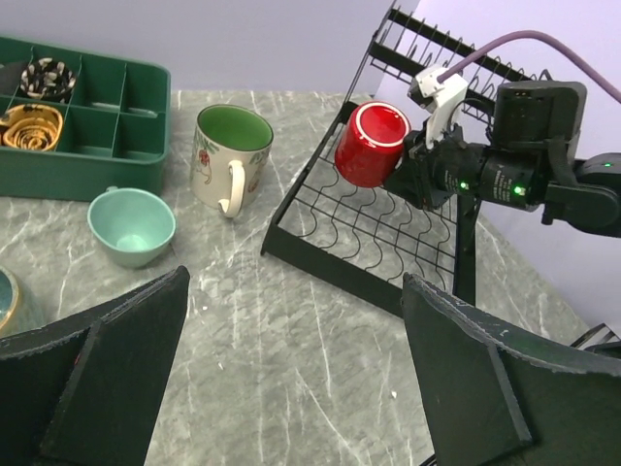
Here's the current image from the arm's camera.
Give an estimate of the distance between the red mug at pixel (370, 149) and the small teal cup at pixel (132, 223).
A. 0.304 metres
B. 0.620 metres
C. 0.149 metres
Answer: A
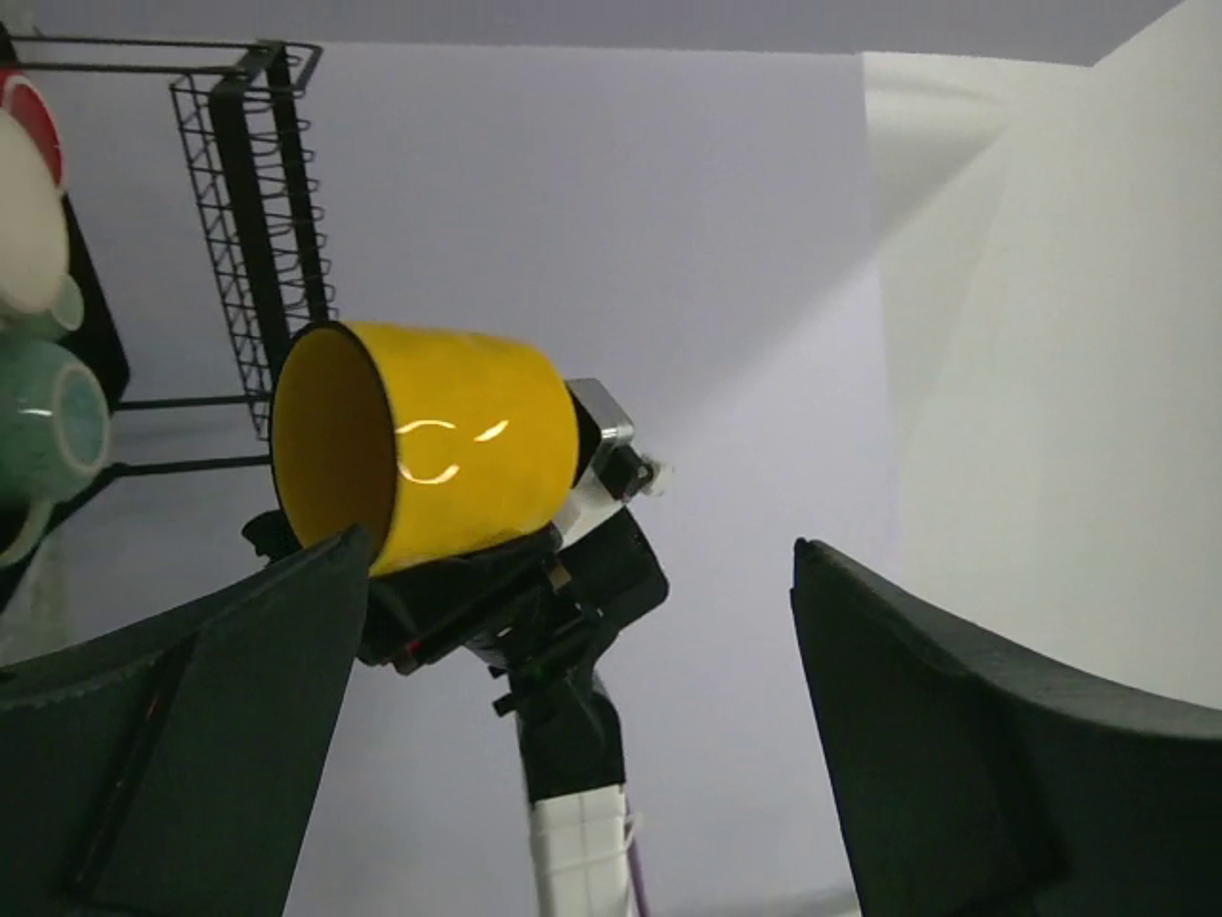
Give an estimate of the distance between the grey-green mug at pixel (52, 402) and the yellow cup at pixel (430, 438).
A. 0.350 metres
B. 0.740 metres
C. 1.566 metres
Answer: A
